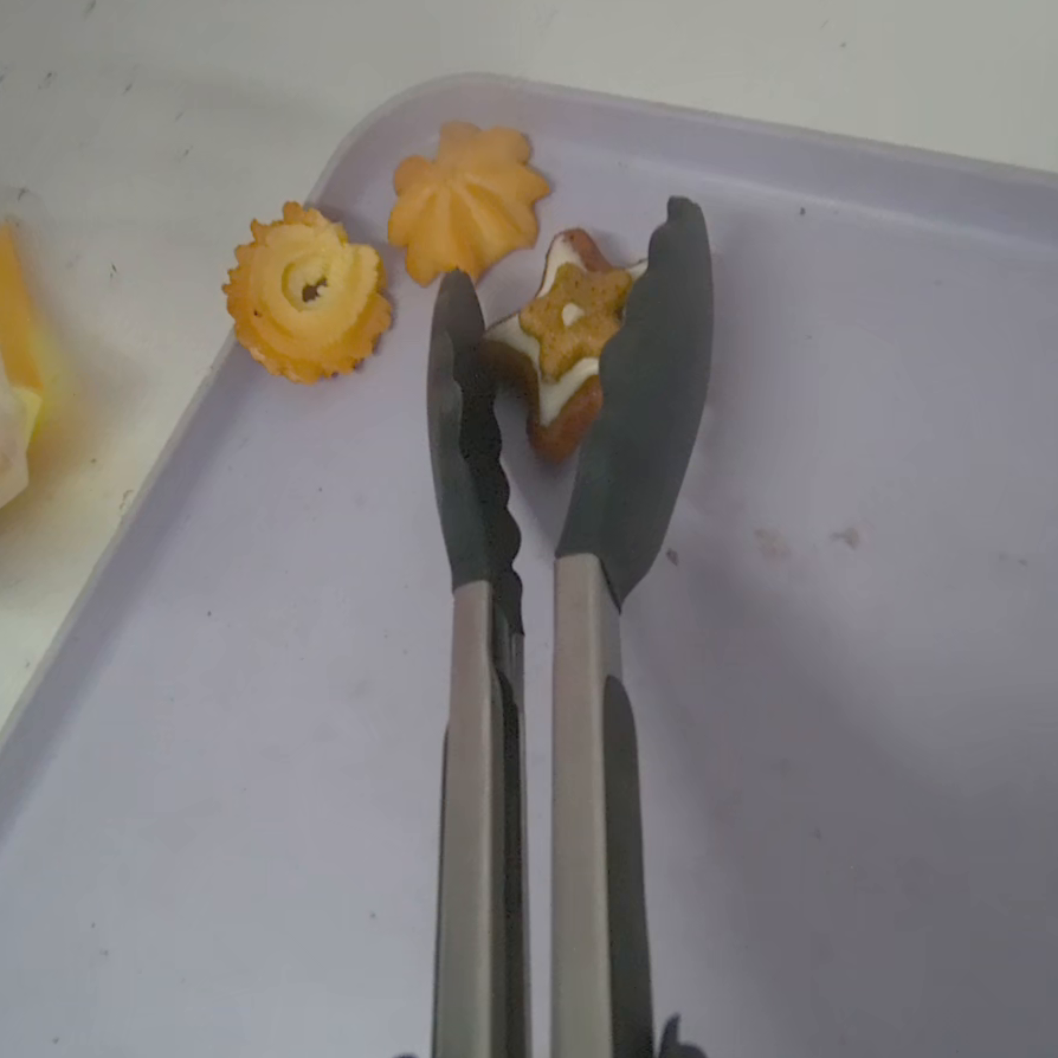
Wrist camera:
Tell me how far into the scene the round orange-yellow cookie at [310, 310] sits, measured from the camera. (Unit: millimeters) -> Its depth is about 207 millimeters.
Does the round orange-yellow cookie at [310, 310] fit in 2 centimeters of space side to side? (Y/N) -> N
